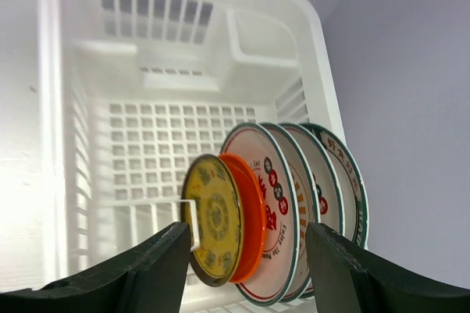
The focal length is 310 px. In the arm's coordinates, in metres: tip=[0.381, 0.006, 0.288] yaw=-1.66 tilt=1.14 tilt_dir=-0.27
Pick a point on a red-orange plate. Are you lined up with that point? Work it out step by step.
Red-orange plate: at (252, 199)
Going straight down, the gripper lands at: (174, 251)
Error right in the picture: about 0.058 m
Error up in the picture: about 0.047 m
Picture right, in the arm's axes = (cos(yaw), sin(yaw)) = (cos(-1.66), sin(-1.66)) = (-0.089, -0.996)
Picture up, in the arm's axes = (-sin(yaw), cos(yaw)) = (0.996, -0.089)
Move = error right * picture right + error up * picture up = 0.058 * (-0.089, -0.996) + 0.047 * (0.996, -0.089) = (0.042, -0.062) m
Target = tip + move = (0.381, 0.006) + (0.042, -0.062) = (0.423, -0.056) m
Distance to move = sqrt(0.042^2 + (-0.062)^2) = 0.075 m
Lined up (within 0.02 m)? 0.075 >= 0.02, so no
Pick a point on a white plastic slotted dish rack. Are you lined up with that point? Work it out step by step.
White plastic slotted dish rack: at (148, 82)
Going straight down, the gripper lands at: (174, 251)
Error right in the picture: about -0.050 m
Error up in the picture: about 0.218 m
Picture right, in the arm's axes = (cos(yaw), sin(yaw)) = (cos(-1.66), sin(-1.66)) = (-0.089, -0.996)
Picture up, in the arm's axes = (-sin(yaw), cos(yaw)) = (0.996, -0.089)
Move = error right * picture right + error up * picture up = -0.050 * (-0.089, -0.996) + 0.218 * (0.996, -0.089) = (0.222, 0.030) m
Target = tip + move = (0.381, 0.006) + (0.222, 0.030) = (0.603, 0.036) m
Distance to move = sqrt(0.222^2 + 0.030^2) = 0.224 m
Lined up (within 0.02 m)? 0.224 >= 0.02, so no
